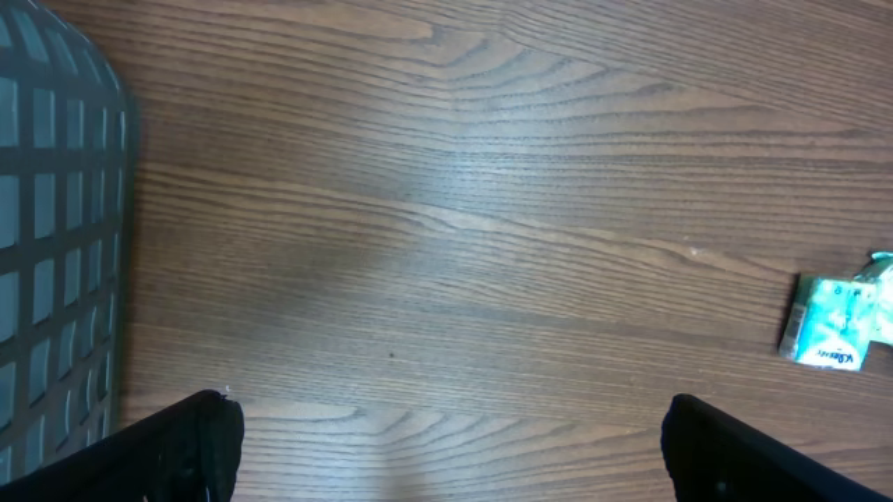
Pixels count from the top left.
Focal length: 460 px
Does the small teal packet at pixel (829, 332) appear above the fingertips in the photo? Yes.
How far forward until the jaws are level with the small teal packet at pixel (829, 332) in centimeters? 23.5
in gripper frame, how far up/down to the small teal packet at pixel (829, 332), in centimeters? down: 15.1
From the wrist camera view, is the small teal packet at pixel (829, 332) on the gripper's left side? No.
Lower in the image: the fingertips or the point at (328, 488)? The point at (328, 488).
